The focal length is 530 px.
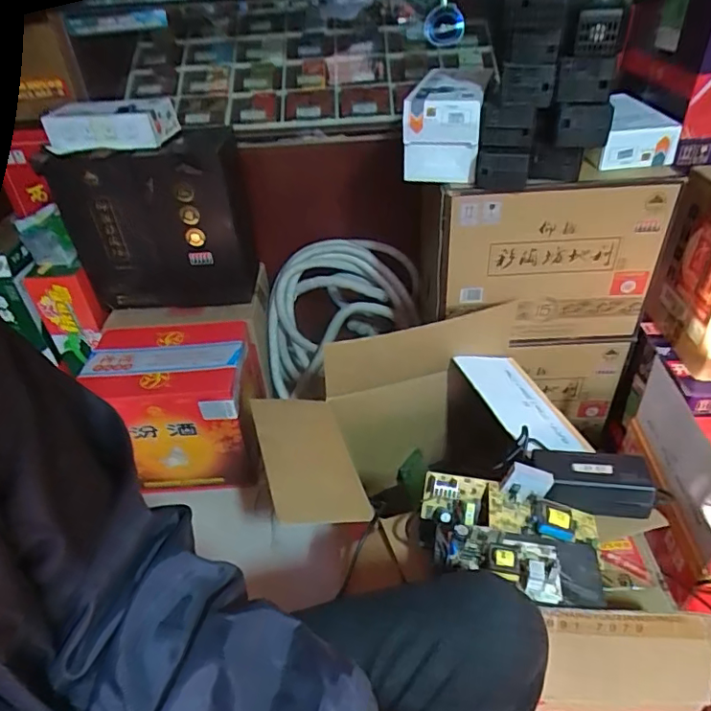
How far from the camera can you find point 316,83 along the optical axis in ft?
3.706

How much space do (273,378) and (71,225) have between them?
1.835ft

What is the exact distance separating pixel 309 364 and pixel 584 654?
2.984ft

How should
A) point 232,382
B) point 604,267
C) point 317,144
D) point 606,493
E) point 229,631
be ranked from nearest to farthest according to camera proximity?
point 229,631 < point 606,493 < point 604,267 < point 232,382 < point 317,144

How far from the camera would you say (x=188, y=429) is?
106.5cm

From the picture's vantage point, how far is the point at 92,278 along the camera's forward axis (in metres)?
1.162

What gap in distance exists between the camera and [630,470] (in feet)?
2.373

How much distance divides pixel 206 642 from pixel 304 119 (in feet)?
3.541

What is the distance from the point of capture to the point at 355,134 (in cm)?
113.1

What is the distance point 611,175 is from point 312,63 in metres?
0.692

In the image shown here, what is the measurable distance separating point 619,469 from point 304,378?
2.687 ft

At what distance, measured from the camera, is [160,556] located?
0.322 m

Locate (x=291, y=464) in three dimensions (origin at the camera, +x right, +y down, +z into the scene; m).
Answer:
(-0.097, 0.165, 0.811)

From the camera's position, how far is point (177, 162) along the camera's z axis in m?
0.972

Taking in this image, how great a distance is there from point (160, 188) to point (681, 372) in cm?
101.1

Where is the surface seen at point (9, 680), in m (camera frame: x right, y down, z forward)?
(-0.149, 0.140, 0.230)

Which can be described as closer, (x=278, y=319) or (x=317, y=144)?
(x=317, y=144)

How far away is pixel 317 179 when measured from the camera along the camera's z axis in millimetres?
1241

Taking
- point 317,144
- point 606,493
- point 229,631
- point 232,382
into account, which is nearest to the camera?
point 229,631

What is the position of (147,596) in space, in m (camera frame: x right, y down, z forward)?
(-0.119, 0.137, 0.305)

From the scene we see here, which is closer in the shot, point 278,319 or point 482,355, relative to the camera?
point 482,355

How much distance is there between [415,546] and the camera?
27.11 inches

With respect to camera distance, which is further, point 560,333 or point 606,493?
point 560,333
